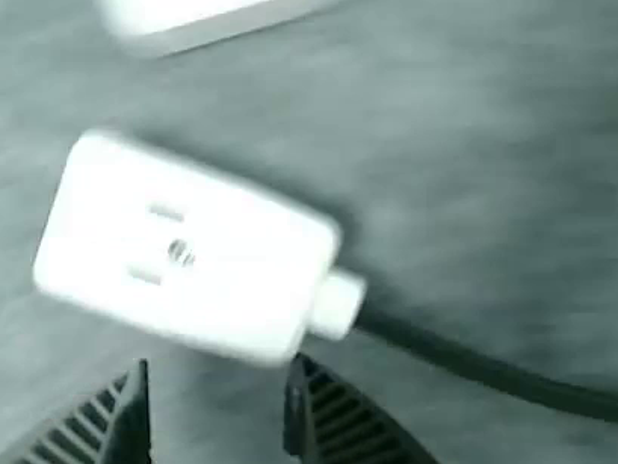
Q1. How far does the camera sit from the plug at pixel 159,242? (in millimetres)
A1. Approximately 115 millimetres.

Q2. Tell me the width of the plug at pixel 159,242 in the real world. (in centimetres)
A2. I'd put it at 2.9 centimetres.

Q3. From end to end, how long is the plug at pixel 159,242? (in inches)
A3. It measures roughly 2.2 inches.

